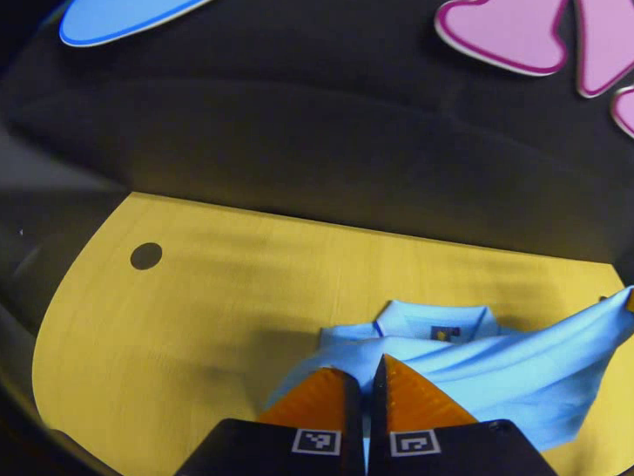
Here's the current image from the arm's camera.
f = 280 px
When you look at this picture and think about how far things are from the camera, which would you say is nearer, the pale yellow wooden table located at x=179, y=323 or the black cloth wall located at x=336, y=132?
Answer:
The black cloth wall.
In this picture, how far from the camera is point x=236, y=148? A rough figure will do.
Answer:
28 centimeters.
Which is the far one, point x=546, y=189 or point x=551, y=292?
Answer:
Point x=551, y=292.
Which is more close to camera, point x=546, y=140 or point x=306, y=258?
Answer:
Point x=546, y=140.
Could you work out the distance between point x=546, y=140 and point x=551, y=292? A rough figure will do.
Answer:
33 centimeters.
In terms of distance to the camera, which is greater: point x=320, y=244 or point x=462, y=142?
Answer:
Point x=320, y=244.
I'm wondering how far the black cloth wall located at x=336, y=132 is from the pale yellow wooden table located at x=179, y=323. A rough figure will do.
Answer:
30 centimeters.
